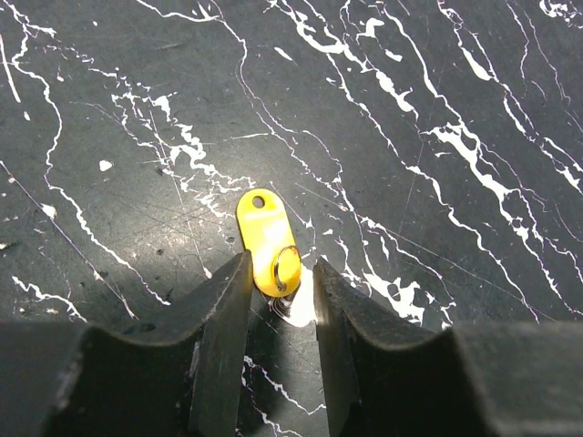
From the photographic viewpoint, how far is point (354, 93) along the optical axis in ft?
0.628

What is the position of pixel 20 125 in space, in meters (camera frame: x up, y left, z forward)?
(0.037, 0.102, 0.136)

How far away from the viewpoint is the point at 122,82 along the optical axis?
15.2 cm

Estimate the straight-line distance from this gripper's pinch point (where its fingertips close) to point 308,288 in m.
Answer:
0.023

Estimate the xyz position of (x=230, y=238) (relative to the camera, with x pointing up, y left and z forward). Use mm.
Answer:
(-8, 24, 156)

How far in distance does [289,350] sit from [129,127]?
118 millimetres

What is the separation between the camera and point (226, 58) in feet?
0.557

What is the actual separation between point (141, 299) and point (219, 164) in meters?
0.066

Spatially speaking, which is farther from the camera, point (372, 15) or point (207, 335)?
point (372, 15)

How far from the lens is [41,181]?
0.136m

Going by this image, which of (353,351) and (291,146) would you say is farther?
(291,146)

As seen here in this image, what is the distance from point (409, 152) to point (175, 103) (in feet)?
0.409

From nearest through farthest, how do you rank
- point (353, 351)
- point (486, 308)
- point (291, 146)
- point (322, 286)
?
point (353, 351) → point (322, 286) → point (291, 146) → point (486, 308)

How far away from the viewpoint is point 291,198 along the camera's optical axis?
0.169 meters

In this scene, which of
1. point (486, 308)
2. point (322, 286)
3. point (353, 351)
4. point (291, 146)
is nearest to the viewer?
point (353, 351)

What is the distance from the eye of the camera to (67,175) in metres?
0.139

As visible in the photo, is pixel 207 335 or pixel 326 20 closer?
pixel 207 335

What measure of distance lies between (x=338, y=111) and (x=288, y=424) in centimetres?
15.0

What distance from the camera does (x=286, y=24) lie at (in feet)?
0.604

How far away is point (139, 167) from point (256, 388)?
10.5 centimetres

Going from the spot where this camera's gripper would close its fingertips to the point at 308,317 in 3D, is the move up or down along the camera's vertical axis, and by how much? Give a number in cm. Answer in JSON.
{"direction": "down", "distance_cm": 2.5}

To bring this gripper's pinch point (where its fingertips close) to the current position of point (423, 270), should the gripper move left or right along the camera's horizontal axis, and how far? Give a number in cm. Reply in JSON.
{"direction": "right", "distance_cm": 7.4}

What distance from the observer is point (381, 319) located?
3.26 inches

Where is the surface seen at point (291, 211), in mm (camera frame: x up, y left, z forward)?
(4, -3, 168)

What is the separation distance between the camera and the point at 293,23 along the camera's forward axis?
7.32 inches

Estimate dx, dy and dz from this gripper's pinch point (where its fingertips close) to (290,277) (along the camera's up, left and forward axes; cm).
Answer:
(-0.6, -0.4, 0.6)
